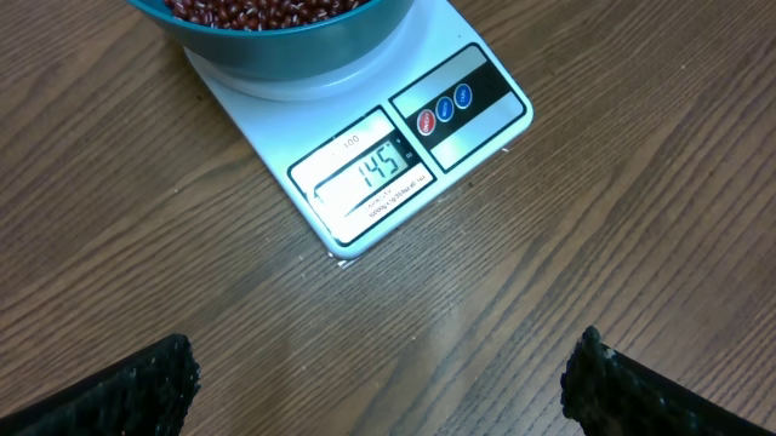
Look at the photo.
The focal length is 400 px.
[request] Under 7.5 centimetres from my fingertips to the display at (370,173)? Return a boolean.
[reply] false
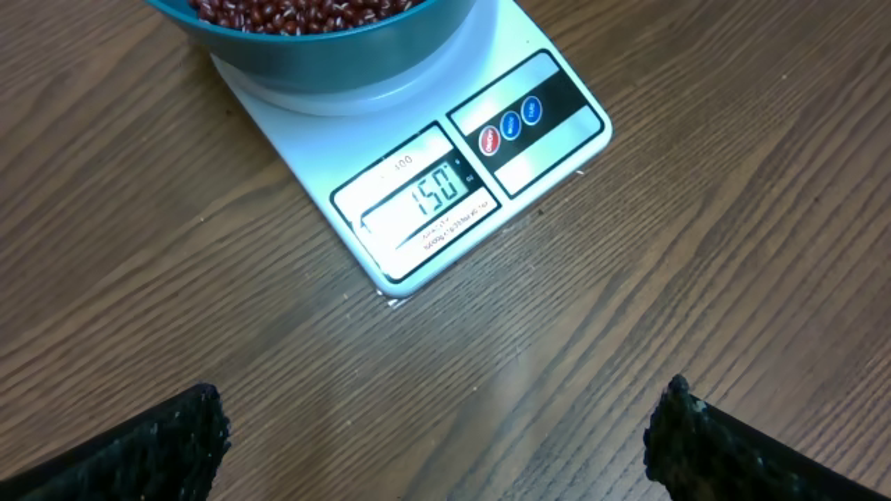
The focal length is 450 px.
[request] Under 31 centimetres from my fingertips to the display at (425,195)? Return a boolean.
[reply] true
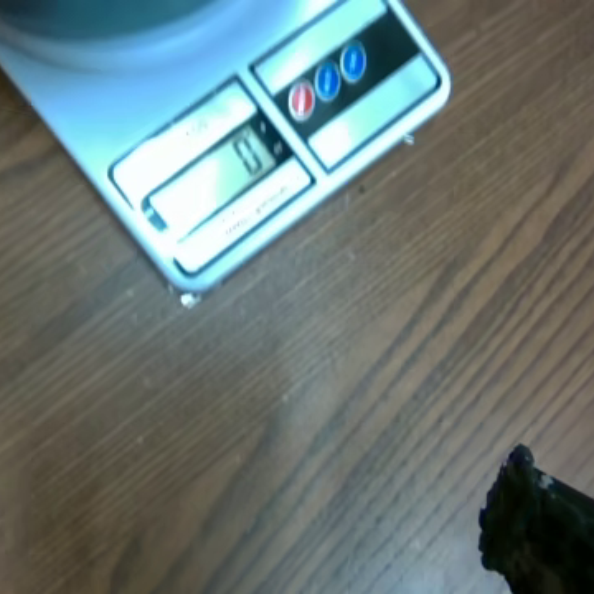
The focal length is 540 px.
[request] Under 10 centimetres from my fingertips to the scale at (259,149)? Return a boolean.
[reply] false
